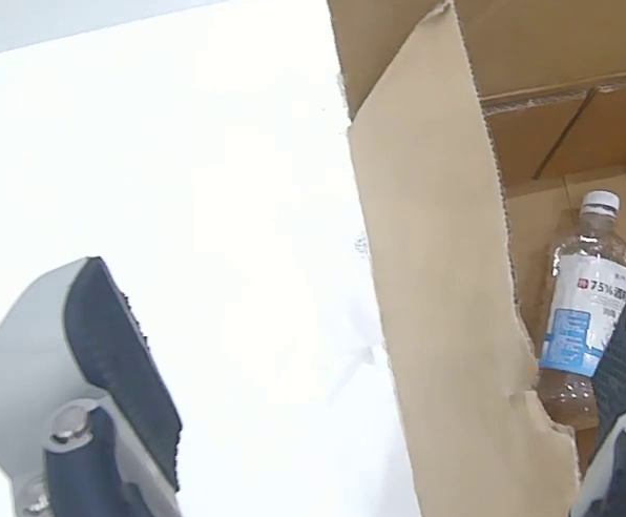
straight-line distance the bare table at column 139, row 136 to the plastic bottle at column 586, row 285: 42.7 cm
real distance the point at column 363, row 117 to the point at column 11, row 384: 22.8 cm
camera depth of the bare table at column 139, row 136: 50.9 cm
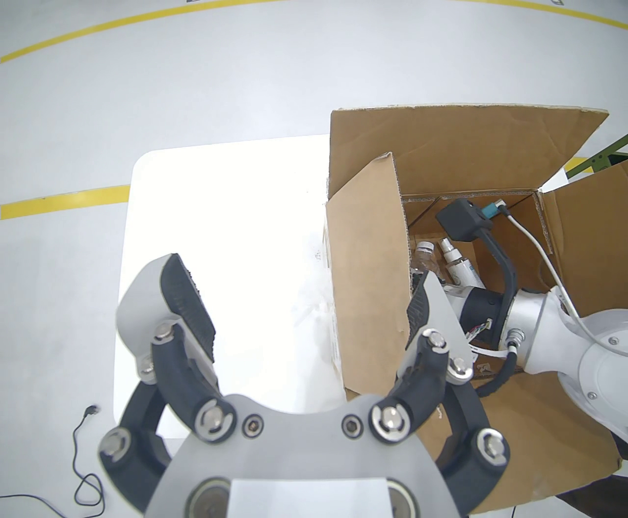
straight-line distance the point at column 307, row 244 to the table at column 221, row 195: 21.4 cm
real distance the point at column 260, row 153 to the point at column 413, row 155: 35.9 cm
camera depth of the table at column 221, row 195: 49.4 cm
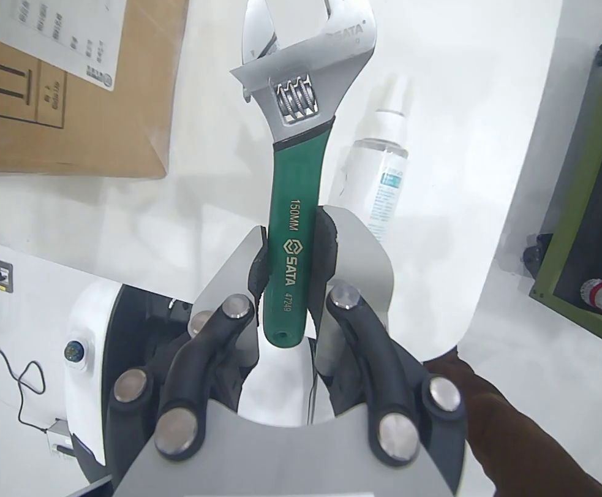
straight-line distance the point at column 259, row 204 to the white spray bottle at column 384, row 163: 11.1 cm
real distance the point at column 512, row 307 to the adjustable wrench at column 306, row 73: 92.9 cm
camera depth of the adjustable wrench at column 306, row 73: 9.4 cm
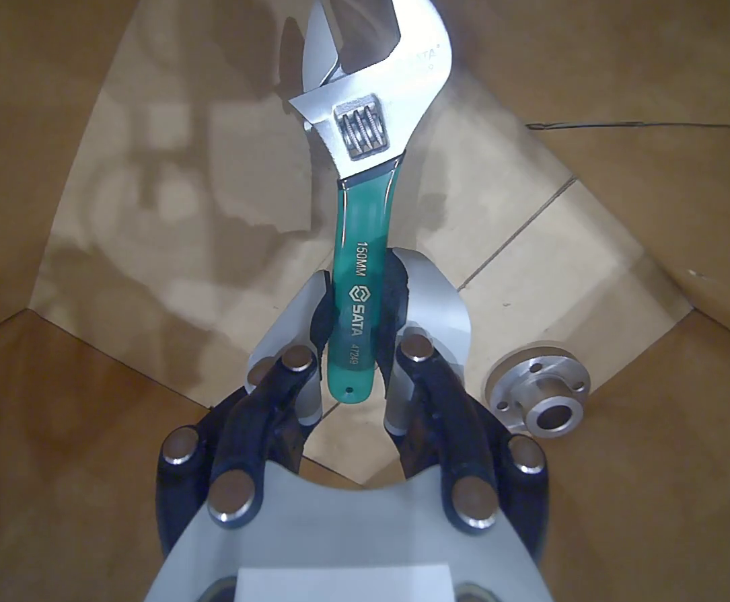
straight-line distance the point at column 116, row 442 to the box floor at column 566, row 259: 23.4 cm
real distance the adjustable wrench at column 374, row 116 to the small metal flange at column 537, row 397: 15.5 cm
camera depth of the point at column 183, row 454: 6.9 cm
